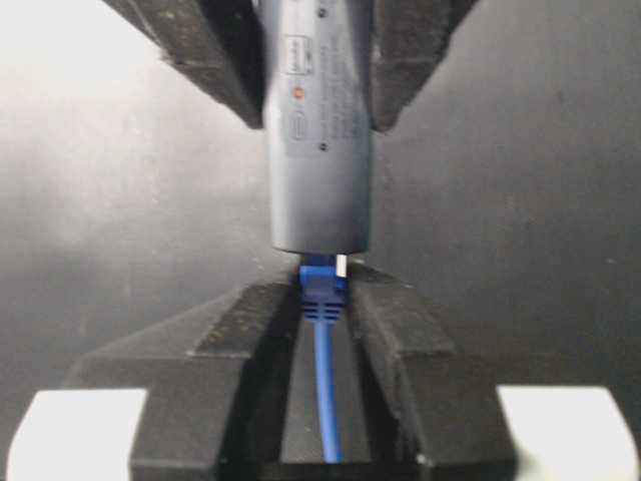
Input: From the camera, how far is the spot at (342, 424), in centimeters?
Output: 21.3 centimeters.
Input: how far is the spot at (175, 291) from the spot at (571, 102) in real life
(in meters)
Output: 0.157 meters.
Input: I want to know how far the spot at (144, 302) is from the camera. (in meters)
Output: 0.231 meters.
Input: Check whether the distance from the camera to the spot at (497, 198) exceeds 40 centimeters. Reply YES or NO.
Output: NO.
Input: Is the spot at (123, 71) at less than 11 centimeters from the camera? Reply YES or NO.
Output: NO.
